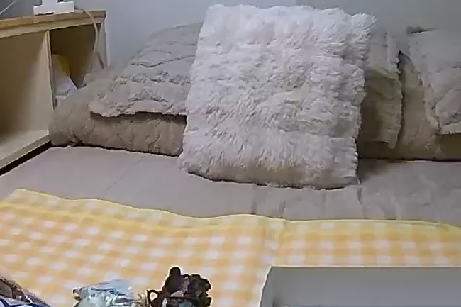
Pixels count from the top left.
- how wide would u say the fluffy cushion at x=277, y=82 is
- approx. 13.4 inches
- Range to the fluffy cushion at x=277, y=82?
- approx. 38.4 inches
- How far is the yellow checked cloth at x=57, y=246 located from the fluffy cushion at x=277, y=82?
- approx. 19.9 inches
